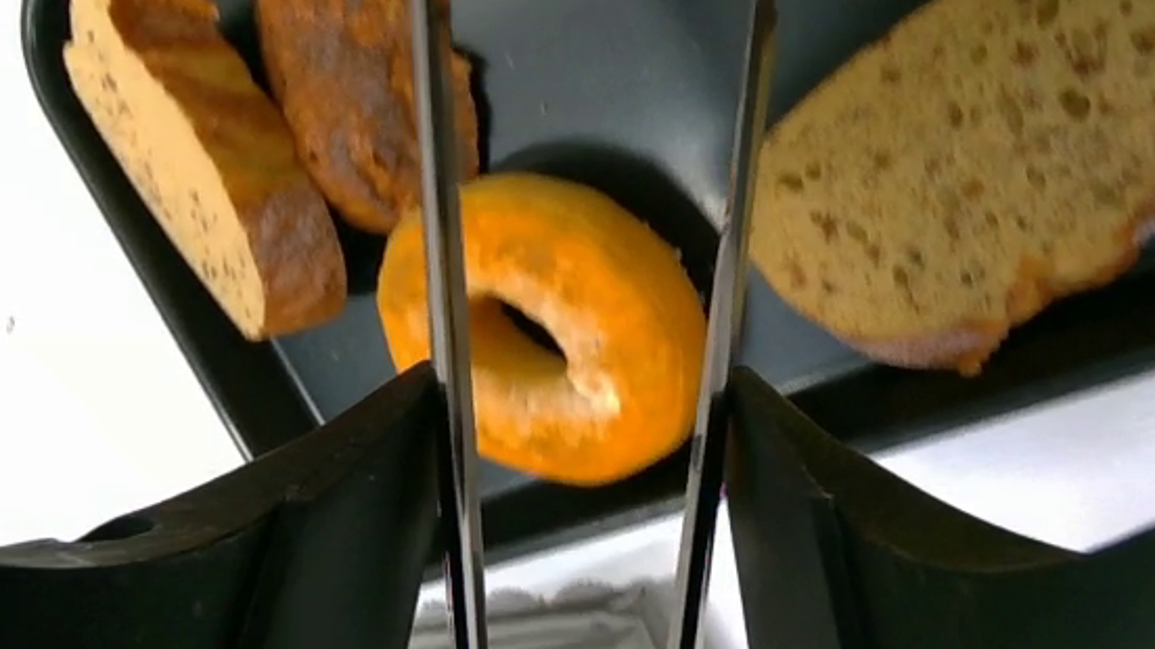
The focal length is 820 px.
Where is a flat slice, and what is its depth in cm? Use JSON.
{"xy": [994, 158], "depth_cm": 17.7}
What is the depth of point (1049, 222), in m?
0.17
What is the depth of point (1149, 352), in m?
0.18
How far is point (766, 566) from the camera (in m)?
0.11
